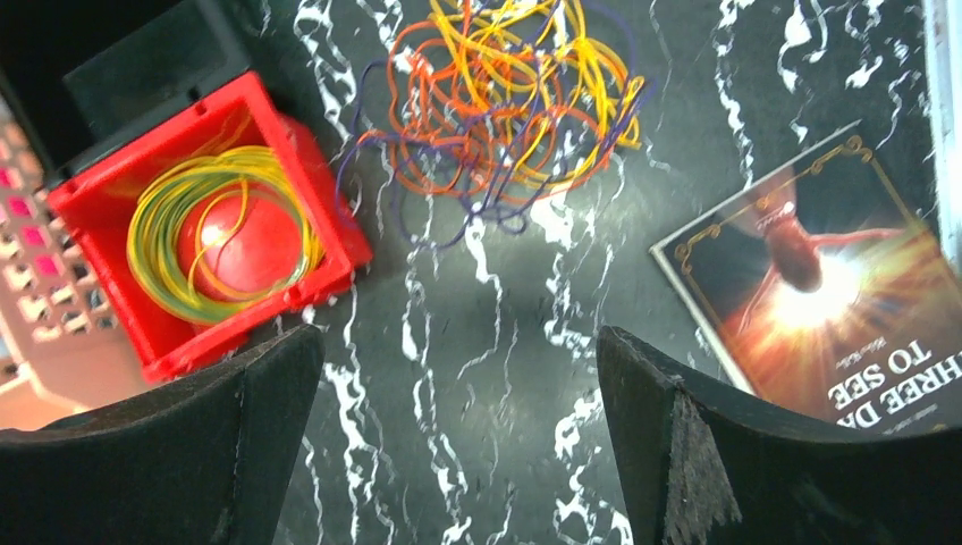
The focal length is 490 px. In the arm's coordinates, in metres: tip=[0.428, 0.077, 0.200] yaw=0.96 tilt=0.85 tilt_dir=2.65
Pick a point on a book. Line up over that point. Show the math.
Book: pixel (810, 273)
Where the gripper would land: (502, 294)
Error right in the picture ~ 0.192 m
Error up in the picture ~ 0.015 m
Picture right, in the arm's axes = (cos(yaw), sin(yaw)) = (cos(0.96), sin(0.96)) = (0.574, 0.819)
Picture up, in the arm's axes = (-sin(yaw), cos(yaw)) = (-0.819, 0.574)
Move = error right * picture right + error up * picture up = 0.192 * (0.574, 0.819) + 0.015 * (-0.819, 0.574) = (0.098, 0.166) m
Goal = tip + move = (0.428, 0.077) + (0.098, 0.166) = (0.526, 0.243) m
Distance to move = sqrt(0.098**2 + 0.166**2) = 0.193 m
Already lined up (within 0.02 m)? 0.193 >= 0.02, so no
